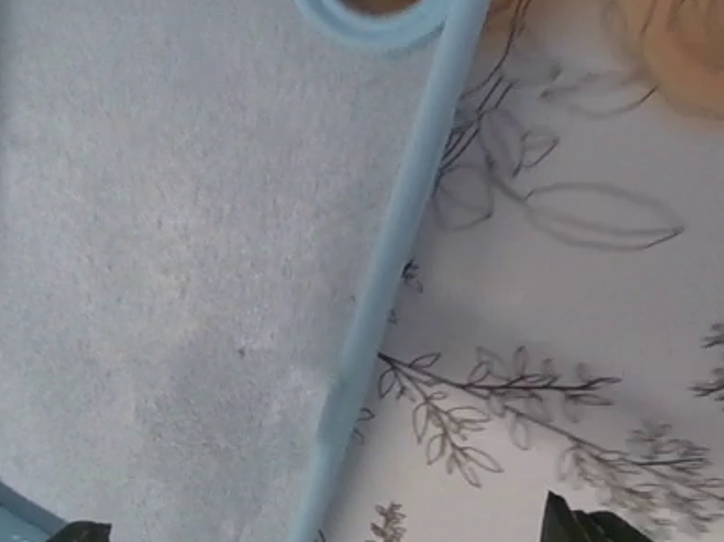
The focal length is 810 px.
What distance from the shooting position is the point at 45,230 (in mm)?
139

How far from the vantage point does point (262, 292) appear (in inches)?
5.07

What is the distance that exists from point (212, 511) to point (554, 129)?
3.43 inches

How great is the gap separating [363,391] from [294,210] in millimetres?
30

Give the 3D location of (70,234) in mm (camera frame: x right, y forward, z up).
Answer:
(-51, 138, 6)

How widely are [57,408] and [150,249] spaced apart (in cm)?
3.9

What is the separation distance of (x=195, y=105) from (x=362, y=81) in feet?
0.090

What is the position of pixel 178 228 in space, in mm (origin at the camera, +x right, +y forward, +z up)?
(-30, 131, 7)

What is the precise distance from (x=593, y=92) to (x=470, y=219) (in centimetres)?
2.4

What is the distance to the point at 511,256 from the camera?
11.5 centimetres

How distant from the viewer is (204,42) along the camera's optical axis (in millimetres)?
122

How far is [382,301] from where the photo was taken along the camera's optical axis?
12.2cm

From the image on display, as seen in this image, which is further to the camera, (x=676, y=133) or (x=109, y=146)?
(x=109, y=146)

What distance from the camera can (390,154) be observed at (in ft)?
0.384

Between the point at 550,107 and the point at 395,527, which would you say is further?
the point at 395,527

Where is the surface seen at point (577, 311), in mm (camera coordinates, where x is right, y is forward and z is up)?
(30, 114, -6)

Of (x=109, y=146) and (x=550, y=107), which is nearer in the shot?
(x=550, y=107)

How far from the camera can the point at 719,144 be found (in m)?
0.104

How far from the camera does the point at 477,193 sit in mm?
115

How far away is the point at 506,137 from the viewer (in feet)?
0.367
